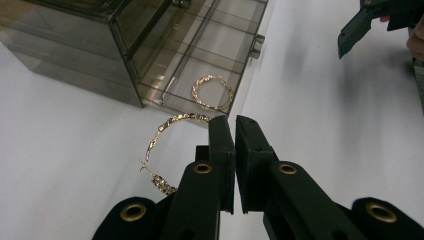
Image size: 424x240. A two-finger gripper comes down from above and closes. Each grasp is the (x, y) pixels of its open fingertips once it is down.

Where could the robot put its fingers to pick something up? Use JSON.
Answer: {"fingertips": [[240, 49], [268, 58]]}

